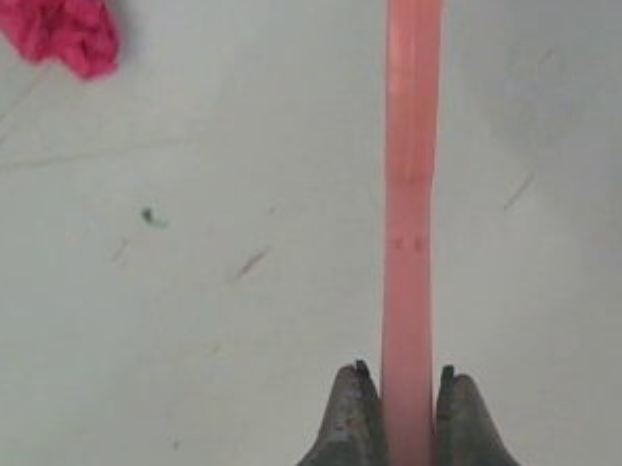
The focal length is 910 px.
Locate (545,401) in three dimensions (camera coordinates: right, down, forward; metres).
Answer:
(0.124, 0.089, 0.465)

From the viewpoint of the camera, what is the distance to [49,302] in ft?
1.243

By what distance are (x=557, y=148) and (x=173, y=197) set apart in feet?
0.641

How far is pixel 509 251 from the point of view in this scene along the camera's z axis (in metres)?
0.452

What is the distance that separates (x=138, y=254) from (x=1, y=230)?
2.07 inches

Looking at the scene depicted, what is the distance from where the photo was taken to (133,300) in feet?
1.279

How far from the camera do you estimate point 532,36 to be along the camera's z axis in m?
0.447

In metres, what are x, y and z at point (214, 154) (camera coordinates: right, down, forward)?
(-0.039, -0.033, 0.397)

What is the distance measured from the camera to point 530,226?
1.491 ft

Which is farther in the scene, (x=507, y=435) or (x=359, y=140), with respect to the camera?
(x=507, y=435)

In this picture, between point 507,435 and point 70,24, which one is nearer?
point 70,24

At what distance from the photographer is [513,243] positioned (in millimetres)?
452

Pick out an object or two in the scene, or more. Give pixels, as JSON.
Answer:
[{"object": "thin salmon-pink brush", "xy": [414, 93]}]

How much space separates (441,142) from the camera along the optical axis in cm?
43.4

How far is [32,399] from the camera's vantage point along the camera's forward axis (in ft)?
1.244

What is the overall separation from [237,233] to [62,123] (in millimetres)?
83
